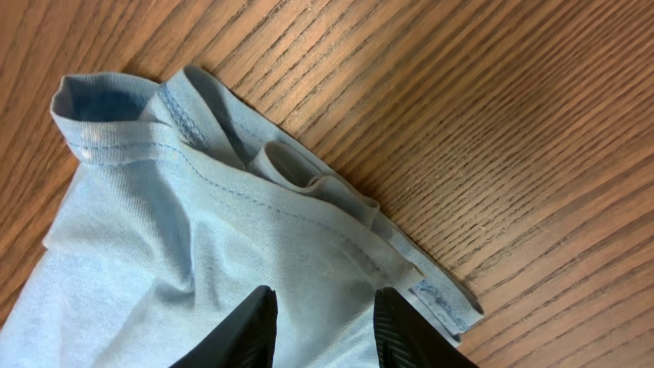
Gripper needs to face the cloth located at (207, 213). What's the shift across and up/down? 4.7 cm left / 0.4 cm up
Would the hand remain short of the cloth following a 2 cm forward move along its axis? (Y/N) Y
